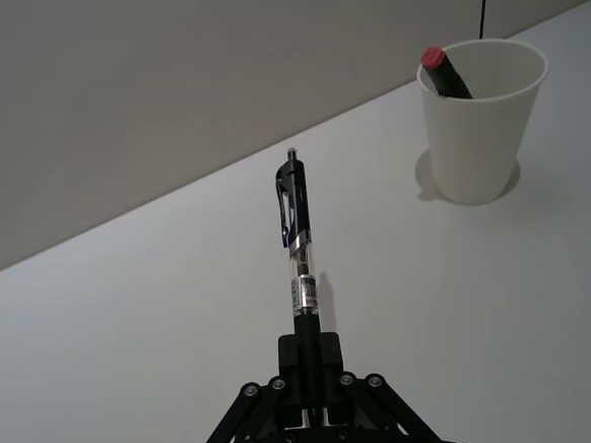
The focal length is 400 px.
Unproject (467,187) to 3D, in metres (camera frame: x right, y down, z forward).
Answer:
(0.141, -0.028, 0.327)

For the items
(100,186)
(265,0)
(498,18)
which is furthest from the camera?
(498,18)

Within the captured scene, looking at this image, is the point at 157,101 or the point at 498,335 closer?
the point at 498,335

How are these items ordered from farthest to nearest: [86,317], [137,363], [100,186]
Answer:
[100,186]
[86,317]
[137,363]

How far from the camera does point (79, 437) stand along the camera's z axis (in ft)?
0.897

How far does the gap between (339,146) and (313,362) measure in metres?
0.310

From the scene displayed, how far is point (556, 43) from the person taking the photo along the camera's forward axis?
0.470 m

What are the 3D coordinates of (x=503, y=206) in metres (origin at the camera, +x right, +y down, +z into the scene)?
(0.175, -0.012, 0.337)

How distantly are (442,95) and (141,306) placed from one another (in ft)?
0.937

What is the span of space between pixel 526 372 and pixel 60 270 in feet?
1.292

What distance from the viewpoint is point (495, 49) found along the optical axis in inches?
11.40

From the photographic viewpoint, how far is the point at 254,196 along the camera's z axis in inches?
15.97

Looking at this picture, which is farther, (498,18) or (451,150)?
(498,18)

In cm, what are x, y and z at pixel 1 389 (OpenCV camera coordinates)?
(-22.4, 12.8, 30.4)

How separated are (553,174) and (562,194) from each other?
23mm

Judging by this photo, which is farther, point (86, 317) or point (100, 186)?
point (100, 186)

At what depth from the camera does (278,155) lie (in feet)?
1.446

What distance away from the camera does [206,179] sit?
1.449 feet

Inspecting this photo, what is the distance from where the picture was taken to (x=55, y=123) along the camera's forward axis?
364 mm

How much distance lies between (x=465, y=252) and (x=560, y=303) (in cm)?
7.1

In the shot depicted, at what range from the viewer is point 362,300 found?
1.009 feet

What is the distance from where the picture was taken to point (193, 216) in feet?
1.326

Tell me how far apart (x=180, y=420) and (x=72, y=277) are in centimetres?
17.9
